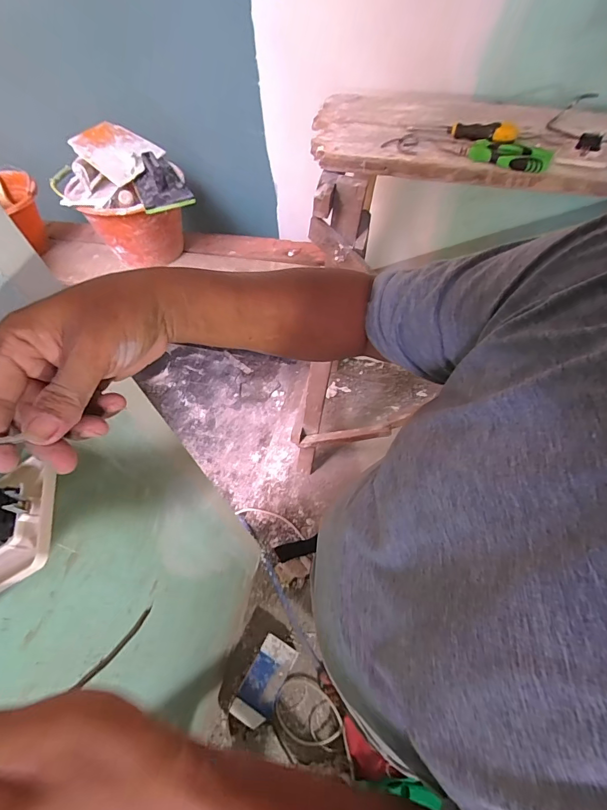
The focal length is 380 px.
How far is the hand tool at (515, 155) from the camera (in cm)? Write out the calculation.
Opposite edges: (468, 147), (550, 164)
Actual size across the line of sight: about 13.9 cm
Apparent size = sqrt((550 - 468)^2 + (164 - 147)^2) = 84 px
Distance from the camera = focal length * actual size / apparent size = 380 * 13.9 / 84 = 62.9 cm
